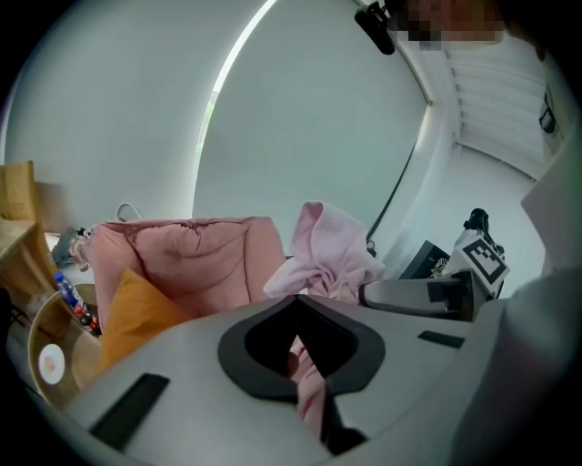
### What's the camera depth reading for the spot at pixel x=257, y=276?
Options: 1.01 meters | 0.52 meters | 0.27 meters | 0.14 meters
0.52 meters

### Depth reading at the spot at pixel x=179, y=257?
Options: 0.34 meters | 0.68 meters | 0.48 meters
0.34 meters

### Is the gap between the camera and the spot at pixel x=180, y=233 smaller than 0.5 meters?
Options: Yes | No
Yes

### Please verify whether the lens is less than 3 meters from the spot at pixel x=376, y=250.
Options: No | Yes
Yes

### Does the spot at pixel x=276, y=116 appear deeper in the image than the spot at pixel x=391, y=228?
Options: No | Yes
No

